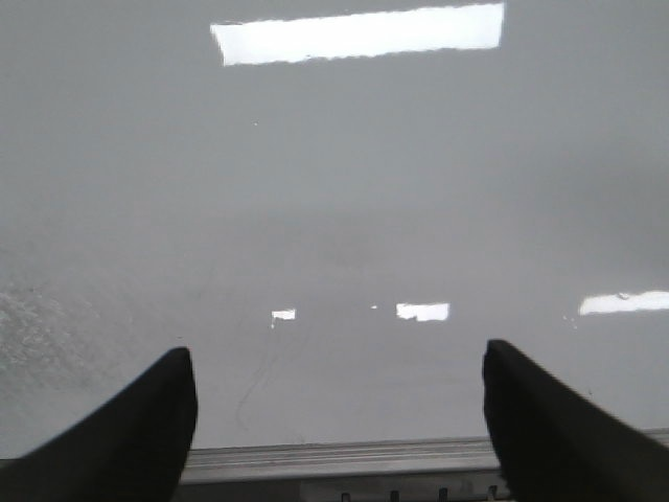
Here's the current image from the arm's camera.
[request] Quick one: depth of the point at [510, 419]? Report lengths in millimetres. No need to be exact.
[reply] Approximately 95 mm.
[request] distance from camera to the point at [10, 395]? Report lengths in millimetres. No need to be exact.
[reply] Approximately 325 mm.
[request] Which is farther from the spot the photo was taken from, the point at [51, 279] or the point at [179, 377]?
[reply] The point at [51, 279].
[request] How far apart are the point at [51, 279] and the point at [613, 312] in real space, point to point? Report lengths in millimetres. No need to be exact.
[reply] Approximately 353 mm.
[request] Is it more than 400 mm from the camera to the point at [447, 205]? True or false?
[reply] False.
